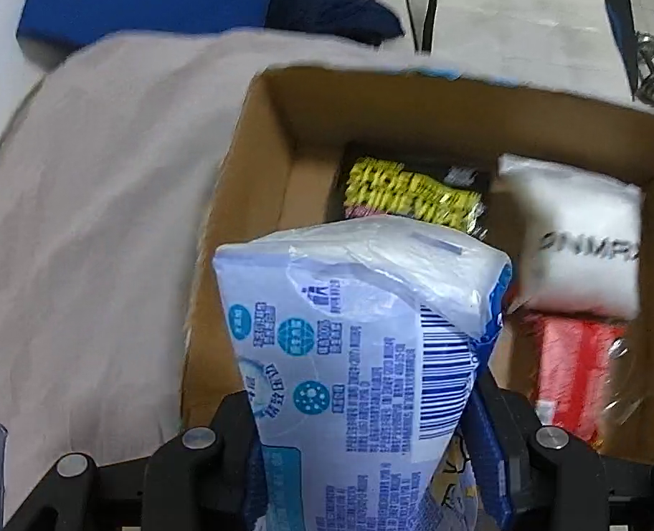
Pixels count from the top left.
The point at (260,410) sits 0.082 m from the camera.
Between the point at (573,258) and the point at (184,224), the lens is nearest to the point at (573,258).
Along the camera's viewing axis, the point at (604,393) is 0.287 m out.
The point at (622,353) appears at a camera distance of 0.291 m.
